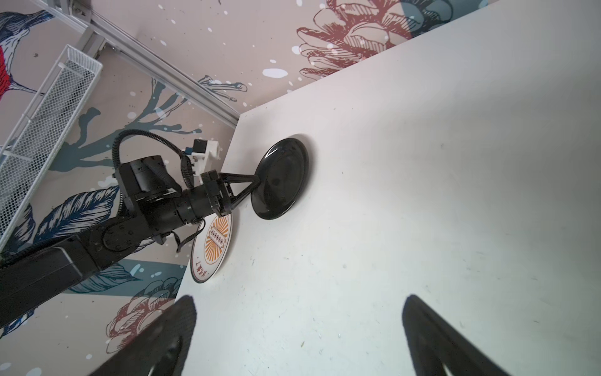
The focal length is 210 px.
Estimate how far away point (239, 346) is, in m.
0.337
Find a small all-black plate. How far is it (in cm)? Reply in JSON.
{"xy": [282, 169], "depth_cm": 41.3}
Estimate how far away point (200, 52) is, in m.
0.496
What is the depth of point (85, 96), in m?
0.398
